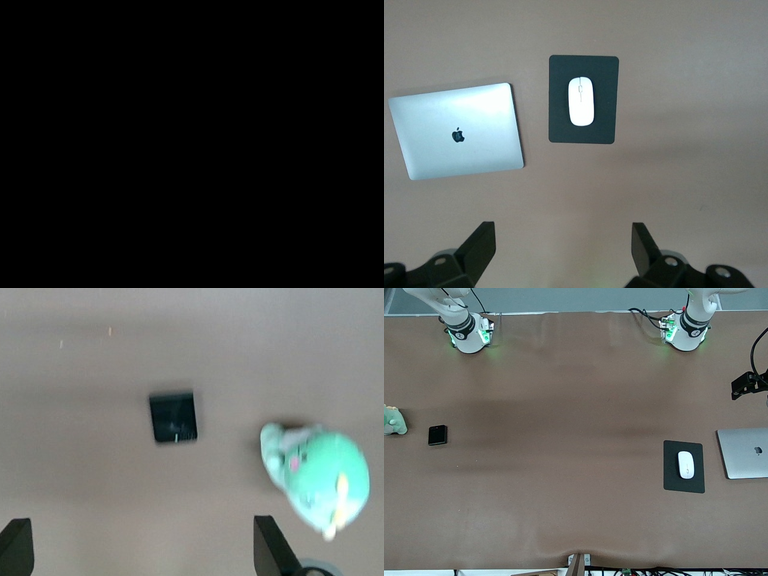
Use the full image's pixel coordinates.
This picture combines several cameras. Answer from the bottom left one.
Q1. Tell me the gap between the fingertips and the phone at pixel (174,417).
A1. about 17.5 in

